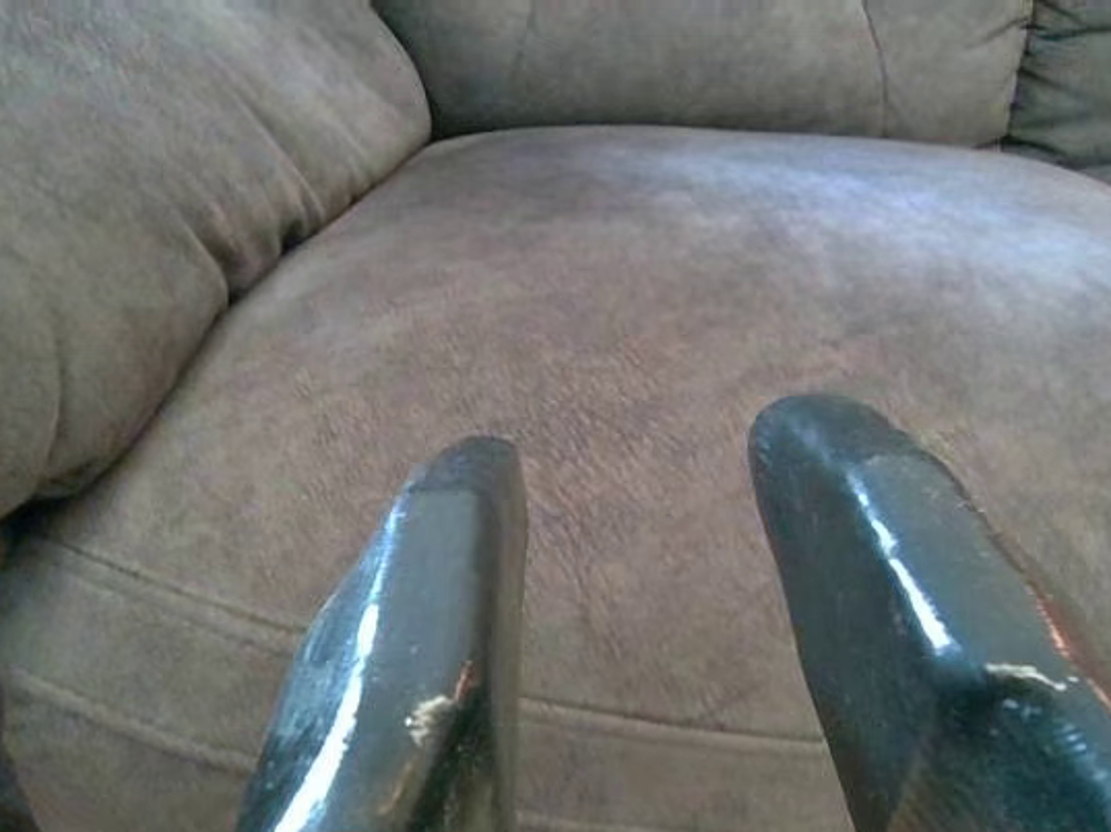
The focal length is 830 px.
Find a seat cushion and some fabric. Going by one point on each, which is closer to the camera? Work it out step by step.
Seat cushion: at (595, 298), depth ≈ 29.9 cm
Fabric: at (922, 71), depth ≈ 59.9 cm
Comparison: 29.9 < 59.9
Closer: seat cushion
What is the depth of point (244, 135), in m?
0.329
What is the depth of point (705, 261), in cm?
31.9
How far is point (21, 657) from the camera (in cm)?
23.2
